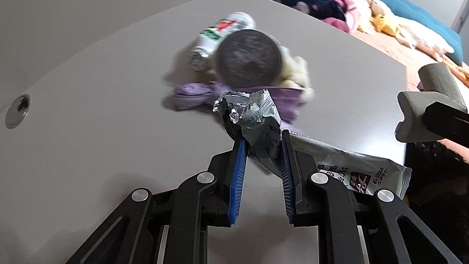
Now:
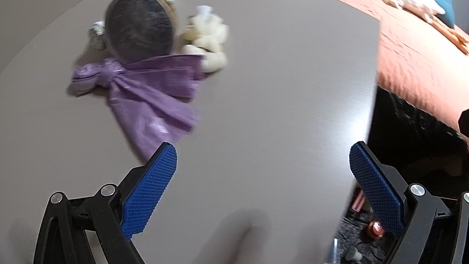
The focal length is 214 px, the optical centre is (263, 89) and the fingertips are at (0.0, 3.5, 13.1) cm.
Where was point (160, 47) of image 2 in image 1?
[257, 78]
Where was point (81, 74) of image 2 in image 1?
[187, 91]
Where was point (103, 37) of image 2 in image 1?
[208, 61]
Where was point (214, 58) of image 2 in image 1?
[308, 93]
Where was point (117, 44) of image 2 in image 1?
[224, 70]
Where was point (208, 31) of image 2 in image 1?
[299, 70]
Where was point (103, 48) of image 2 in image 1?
[203, 70]
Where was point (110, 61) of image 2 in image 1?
[218, 84]
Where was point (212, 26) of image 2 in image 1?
[301, 66]
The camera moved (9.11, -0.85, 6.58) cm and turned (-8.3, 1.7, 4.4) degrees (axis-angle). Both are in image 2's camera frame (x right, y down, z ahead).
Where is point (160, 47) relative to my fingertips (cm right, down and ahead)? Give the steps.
In image 1: (257, 78)
Lens distortion: too large to triangulate
Depth ≈ 18.0 cm
Right of the camera ≈ -9.6 cm
Down from the camera ≈ -3.9 cm
Offset = (right, down, depth) − fingertips = (-9.6, -3.9, 18.0) − (0.0, 3.5, 13.1) = (-9.6, -7.4, 4.9) cm
Would the fingertips close on that exact spot? no
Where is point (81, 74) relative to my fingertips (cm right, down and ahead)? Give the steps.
In image 1: (187, 91)
Lens distortion: too large to triangulate
Depth ≈ 15.4 cm
Right of the camera ≈ -18.1 cm
Down from the camera ≈ -1.4 cm
Offset = (right, down, depth) − fingertips = (-18.1, -1.4, 15.4) − (0.0, 3.5, 13.1) = (-18.1, -4.9, 2.3) cm
Would the fingertips close on that exact spot? no
